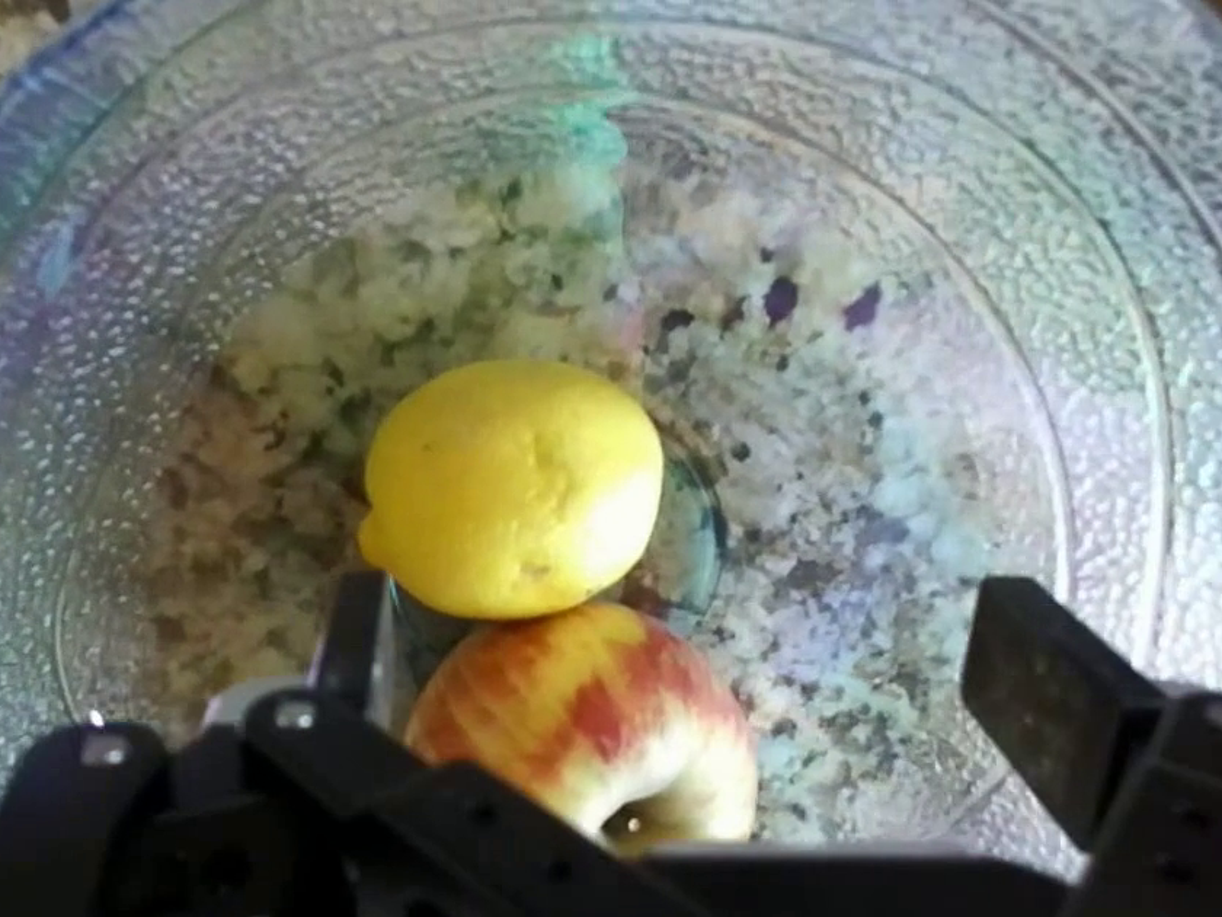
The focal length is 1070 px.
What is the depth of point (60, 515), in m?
0.222
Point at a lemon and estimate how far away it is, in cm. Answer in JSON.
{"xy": [514, 470], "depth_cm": 21.8}
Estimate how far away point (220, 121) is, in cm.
18.1
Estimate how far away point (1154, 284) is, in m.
0.204
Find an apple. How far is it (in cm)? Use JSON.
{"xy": [572, 700], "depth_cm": 22.2}
